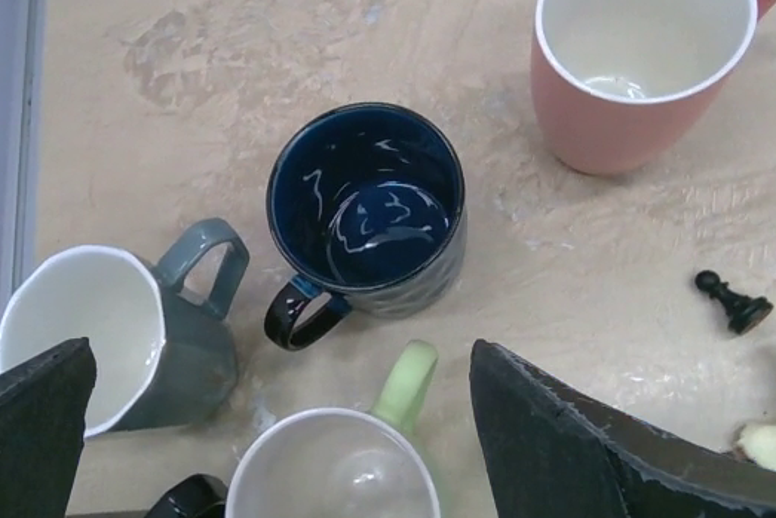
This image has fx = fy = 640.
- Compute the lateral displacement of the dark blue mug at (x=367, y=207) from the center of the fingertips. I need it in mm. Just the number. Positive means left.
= -38
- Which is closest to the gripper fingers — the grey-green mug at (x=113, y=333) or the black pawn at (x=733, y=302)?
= grey-green mug
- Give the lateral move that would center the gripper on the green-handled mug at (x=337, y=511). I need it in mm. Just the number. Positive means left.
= -19
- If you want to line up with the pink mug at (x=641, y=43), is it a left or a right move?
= right
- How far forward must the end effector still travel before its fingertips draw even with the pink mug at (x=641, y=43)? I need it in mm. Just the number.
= 209
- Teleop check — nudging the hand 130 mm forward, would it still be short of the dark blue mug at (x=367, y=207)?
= yes
